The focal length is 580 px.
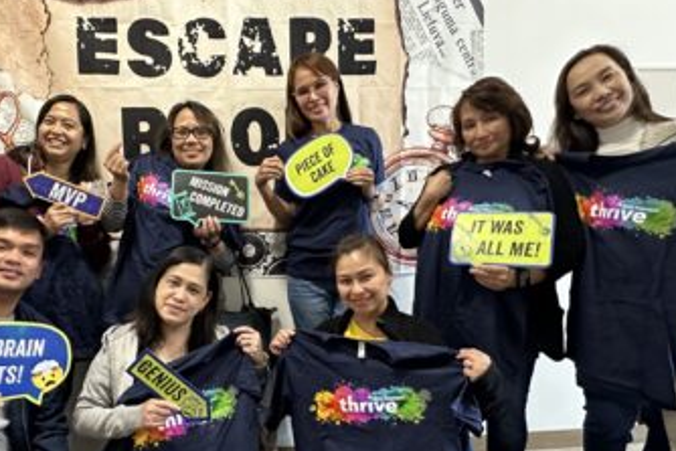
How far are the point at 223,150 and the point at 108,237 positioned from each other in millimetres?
544

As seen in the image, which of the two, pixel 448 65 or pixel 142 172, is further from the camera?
pixel 448 65

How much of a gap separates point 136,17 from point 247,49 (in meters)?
0.47

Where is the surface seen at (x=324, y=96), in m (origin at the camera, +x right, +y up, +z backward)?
(-0.06, 0.45, -2.05)

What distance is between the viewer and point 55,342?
142cm

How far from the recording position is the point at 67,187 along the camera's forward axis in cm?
171

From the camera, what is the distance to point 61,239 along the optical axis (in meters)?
1.83

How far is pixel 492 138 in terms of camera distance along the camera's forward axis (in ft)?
6.26

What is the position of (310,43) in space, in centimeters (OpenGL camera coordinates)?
(-13, 76, -245)

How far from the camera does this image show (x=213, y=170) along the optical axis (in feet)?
6.73

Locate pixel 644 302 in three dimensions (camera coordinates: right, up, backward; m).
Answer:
(0.89, -0.23, -1.83)

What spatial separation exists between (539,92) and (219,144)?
148cm

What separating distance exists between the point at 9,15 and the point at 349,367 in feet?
6.19

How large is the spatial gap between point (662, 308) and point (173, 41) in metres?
1.96

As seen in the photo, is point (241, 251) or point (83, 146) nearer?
point (83, 146)

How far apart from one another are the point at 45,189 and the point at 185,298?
0.55 metres

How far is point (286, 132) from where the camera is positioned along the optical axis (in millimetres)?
2322

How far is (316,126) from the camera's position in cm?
211

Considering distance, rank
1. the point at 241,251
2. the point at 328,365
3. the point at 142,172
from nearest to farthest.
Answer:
1. the point at 328,365
2. the point at 142,172
3. the point at 241,251

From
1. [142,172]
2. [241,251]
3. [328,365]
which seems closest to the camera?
[328,365]

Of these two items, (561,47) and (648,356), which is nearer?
(648,356)

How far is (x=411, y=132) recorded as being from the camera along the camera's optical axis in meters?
2.59

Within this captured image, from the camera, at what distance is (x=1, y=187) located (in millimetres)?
1695
